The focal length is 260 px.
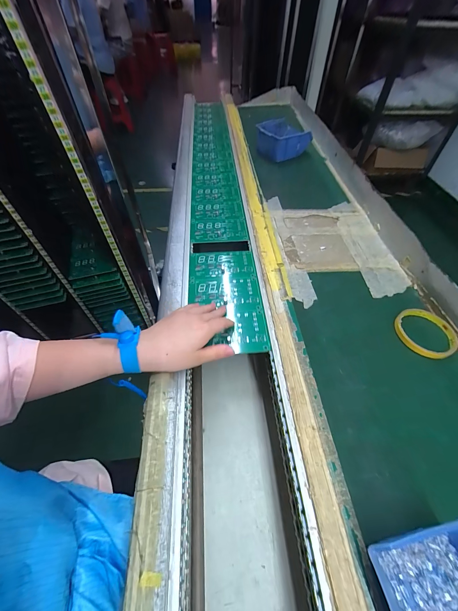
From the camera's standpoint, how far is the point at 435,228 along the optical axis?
2076 millimetres

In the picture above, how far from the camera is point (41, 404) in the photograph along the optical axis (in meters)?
0.633

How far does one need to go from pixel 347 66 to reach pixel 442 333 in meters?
2.159

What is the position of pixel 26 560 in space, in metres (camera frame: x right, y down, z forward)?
(-0.171, 0.215, 0.217)

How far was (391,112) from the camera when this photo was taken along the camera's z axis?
154.6 cm

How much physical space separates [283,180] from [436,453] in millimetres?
678

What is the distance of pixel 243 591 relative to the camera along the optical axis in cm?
30.7

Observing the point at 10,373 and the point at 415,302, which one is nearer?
the point at 10,373

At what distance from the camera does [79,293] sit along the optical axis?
2.437 ft

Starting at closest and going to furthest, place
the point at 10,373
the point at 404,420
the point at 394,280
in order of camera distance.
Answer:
the point at 10,373 → the point at 404,420 → the point at 394,280

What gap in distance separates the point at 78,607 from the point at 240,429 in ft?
0.861

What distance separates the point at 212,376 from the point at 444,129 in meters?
2.112

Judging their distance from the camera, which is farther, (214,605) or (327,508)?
(214,605)

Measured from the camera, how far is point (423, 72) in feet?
4.959

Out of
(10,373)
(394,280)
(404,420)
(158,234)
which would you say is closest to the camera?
(10,373)

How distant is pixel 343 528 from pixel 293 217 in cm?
53.8

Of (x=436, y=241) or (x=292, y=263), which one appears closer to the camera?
(x=292, y=263)

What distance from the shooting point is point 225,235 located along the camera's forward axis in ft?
1.851

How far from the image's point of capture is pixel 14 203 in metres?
0.553

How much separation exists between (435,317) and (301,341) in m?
0.226

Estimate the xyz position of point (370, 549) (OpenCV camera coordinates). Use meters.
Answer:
(0.121, 0.209, 0.221)

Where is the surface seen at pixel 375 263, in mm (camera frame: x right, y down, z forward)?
(283, -81, 500)

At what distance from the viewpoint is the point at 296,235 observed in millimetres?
550
